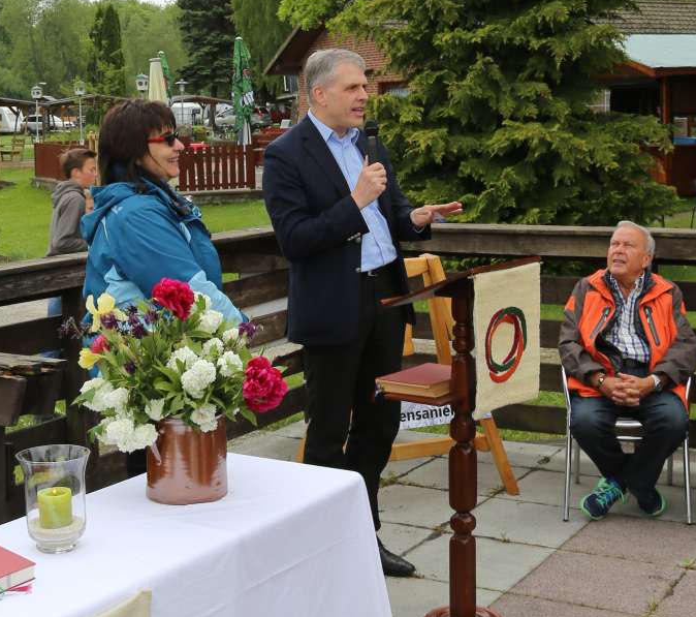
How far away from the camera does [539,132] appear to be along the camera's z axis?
1393cm

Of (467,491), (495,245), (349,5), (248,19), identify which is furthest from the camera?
(248,19)

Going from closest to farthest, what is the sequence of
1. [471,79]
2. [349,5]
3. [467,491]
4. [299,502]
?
1. [299,502]
2. [467,491]
3. [471,79]
4. [349,5]

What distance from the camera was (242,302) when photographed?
6.68 meters

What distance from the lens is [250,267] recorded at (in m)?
6.80

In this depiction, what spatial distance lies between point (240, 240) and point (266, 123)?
41.2 meters

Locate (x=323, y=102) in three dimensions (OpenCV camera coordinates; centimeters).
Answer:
(-8, -70, 434)

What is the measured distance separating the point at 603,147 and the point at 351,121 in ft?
34.0

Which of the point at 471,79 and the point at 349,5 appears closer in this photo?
the point at 471,79

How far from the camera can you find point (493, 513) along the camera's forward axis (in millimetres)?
5668

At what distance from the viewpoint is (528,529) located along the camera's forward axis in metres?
5.41

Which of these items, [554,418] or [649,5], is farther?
[649,5]

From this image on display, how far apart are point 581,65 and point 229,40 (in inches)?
1741

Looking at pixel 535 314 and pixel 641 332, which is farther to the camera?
pixel 641 332

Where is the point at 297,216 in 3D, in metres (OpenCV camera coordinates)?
(-0.17, -0.32, 4.40)

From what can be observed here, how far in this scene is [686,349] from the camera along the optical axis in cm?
553

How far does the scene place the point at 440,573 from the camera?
16.0 ft

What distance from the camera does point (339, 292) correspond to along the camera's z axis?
4.43 meters

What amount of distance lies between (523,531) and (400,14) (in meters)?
10.5

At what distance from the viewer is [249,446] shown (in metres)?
6.80

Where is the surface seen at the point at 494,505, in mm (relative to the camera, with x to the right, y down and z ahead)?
(667, 900, 5774)

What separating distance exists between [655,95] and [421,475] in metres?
22.4

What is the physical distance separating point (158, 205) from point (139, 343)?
0.95 meters
